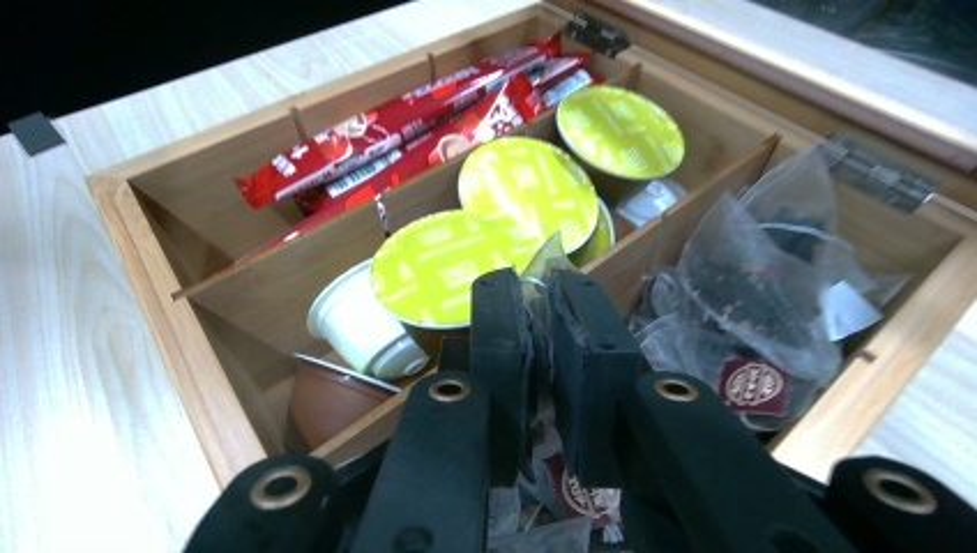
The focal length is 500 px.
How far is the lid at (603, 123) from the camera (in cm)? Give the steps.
Physical size ≈ 5.1 cm
Endpoints: (563, 103), (678, 161)
Size in pixels = √((678 − 563)² + (161 − 103)²) = 129 px
Depth = focal length × physical size / size in pixels = 500 × 5.1 / 129 = 19.8 cm
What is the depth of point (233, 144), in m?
0.201
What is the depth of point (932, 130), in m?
0.154
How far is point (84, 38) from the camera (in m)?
0.452
